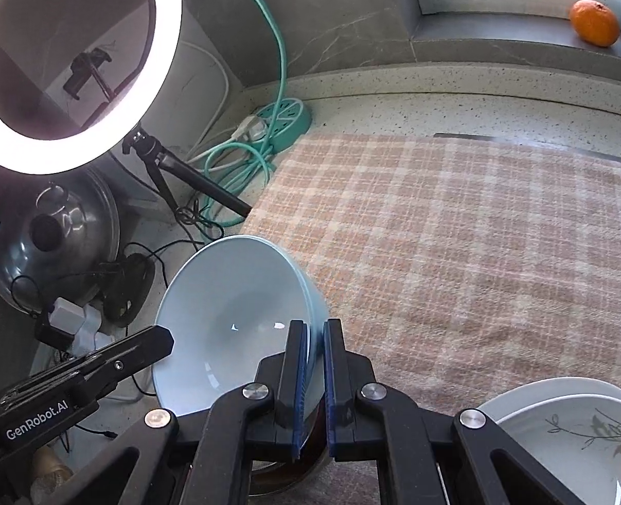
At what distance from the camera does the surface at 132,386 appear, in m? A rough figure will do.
roughly 0.37 metres
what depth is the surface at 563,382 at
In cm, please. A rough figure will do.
roughly 14 centimetres
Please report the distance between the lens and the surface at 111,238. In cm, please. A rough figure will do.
roughly 53 centimetres
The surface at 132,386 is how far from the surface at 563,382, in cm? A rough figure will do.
roughly 48 centimetres
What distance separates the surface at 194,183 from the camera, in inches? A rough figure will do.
roughly 15 inches
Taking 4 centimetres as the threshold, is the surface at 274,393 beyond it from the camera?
yes
